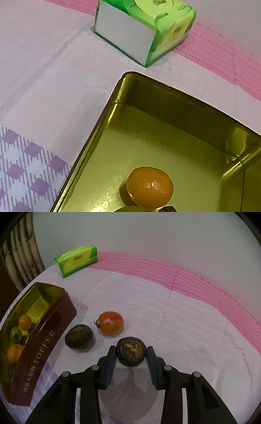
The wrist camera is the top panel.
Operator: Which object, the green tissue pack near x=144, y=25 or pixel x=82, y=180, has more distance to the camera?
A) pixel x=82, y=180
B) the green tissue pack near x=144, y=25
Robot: B)
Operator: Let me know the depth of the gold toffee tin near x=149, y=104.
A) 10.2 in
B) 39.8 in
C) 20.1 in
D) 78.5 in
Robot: A)
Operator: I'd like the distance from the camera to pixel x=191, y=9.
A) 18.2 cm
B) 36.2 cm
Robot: B)
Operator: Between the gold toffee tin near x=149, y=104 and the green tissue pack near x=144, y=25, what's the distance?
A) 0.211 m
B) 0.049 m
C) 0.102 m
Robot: C)
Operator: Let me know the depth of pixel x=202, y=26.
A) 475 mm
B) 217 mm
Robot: A)
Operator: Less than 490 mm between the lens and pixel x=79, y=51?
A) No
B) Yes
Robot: B)
